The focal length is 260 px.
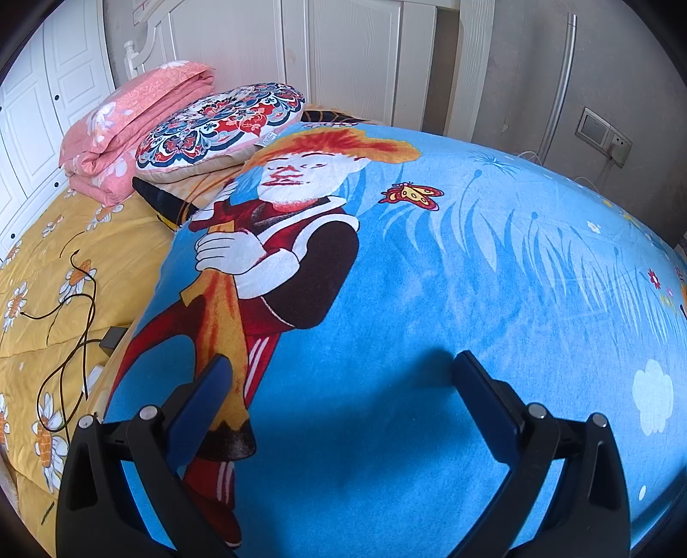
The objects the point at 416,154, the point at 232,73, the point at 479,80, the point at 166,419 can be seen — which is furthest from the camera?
the point at 232,73

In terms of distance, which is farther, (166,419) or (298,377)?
(298,377)

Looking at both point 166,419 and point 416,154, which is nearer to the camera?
point 166,419

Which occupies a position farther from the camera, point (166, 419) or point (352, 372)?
point (352, 372)

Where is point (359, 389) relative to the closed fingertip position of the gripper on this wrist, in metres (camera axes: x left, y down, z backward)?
(-0.007, 0.011, 0.023)

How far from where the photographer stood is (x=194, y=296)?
132 millimetres

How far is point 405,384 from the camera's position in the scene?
0.108m

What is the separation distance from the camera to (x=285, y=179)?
0.185m

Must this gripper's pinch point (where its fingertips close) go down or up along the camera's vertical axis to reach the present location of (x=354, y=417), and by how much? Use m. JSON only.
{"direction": "down", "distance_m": 0.021}

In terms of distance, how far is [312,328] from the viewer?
123mm

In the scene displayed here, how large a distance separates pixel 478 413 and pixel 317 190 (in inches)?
6.46

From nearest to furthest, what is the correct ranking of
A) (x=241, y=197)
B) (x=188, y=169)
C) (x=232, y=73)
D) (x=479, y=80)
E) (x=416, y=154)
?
(x=241, y=197)
(x=416, y=154)
(x=188, y=169)
(x=479, y=80)
(x=232, y=73)

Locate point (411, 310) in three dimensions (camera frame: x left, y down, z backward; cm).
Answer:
(-3.4, 1.4, -12.8)

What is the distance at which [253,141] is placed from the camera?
13.77 inches

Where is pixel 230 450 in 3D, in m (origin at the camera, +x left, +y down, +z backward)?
(0.048, 0.072, -0.090)

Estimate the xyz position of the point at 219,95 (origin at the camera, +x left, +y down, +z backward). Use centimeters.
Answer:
(28.8, -43.6, -45.3)

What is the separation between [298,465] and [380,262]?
10.9 cm

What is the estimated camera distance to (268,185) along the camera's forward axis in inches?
7.13

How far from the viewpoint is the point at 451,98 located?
447 millimetres

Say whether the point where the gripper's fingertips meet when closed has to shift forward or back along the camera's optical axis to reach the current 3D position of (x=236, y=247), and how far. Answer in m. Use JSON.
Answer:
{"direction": "forward", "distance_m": 0.019}

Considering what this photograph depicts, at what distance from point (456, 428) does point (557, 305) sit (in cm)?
10.6

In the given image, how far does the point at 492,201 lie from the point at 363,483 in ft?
0.673

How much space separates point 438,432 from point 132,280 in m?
0.483

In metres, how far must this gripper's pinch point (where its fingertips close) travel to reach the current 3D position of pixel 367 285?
0.036

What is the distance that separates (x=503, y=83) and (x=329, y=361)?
2.213 ft

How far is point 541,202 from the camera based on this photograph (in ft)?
0.614

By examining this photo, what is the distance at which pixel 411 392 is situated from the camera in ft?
0.347
